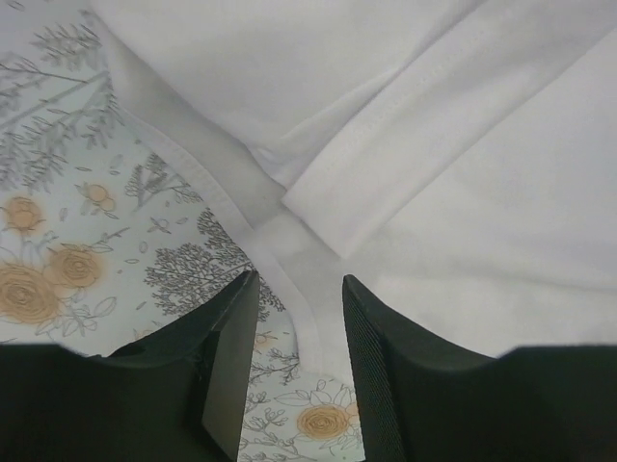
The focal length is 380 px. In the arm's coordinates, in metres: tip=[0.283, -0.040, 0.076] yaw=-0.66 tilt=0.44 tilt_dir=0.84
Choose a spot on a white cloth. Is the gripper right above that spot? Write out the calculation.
White cloth: at (464, 194)
Spot straight below the gripper: (295, 217)
Error right in the image ≈ 0.090 m
Error up in the image ≈ 0.013 m
Image right, in the arm's axes = (cos(yaw), sin(yaw)) = (cos(-0.66), sin(-0.66)) = (0.790, -0.613)
Image up, in the arm's axes = (-sin(yaw), cos(yaw)) = (0.613, 0.790)
Move = error right × image right + error up × image up = 0.090 × (0.790, -0.613) + 0.013 × (0.613, 0.790) = (0.079, -0.045) m
Target = tip + move = (0.283, -0.040) + (0.079, -0.045) = (0.362, -0.085) m
Distance to move = √(0.079² + (-0.045)²) = 0.091 m
Lined up (within 0.02 m)? 0.091 ≥ 0.02, so no
